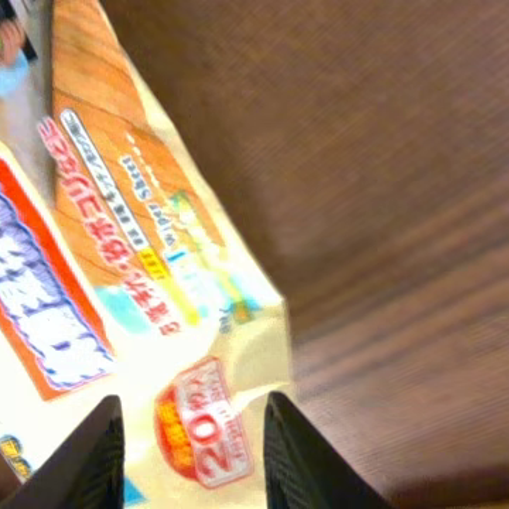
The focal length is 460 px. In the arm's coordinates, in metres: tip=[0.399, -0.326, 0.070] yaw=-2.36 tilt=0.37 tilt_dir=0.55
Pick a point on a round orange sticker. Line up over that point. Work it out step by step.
Round orange sticker: pixel (194, 440)
Where the gripper would land: (260, 300)
Offset right in the image ≈ -0.015 m
Offset up in the image ≈ -0.047 m
Image right, in the arm's axes = (cos(yaw), sin(yaw)) = (cos(-2.36), sin(-2.36)) = (-0.710, -0.704)
Image up, in the arm's axes = (-sin(yaw), cos(yaw)) = (0.704, -0.710)
Move = offset right * image right + offset up * image up = -0.015 * (-0.710, -0.704) + (-0.047) * (0.704, -0.710) = (-0.022, 0.044) m
New position = tip + move = (0.399, -0.326) + (-0.022, 0.044) = (0.377, -0.282) m
Distance to move = sqrt((-0.022)^2 + 0.044^2) = 0.049 m
Already lined up (within 0.02 m)? 0.049 >= 0.02, so no
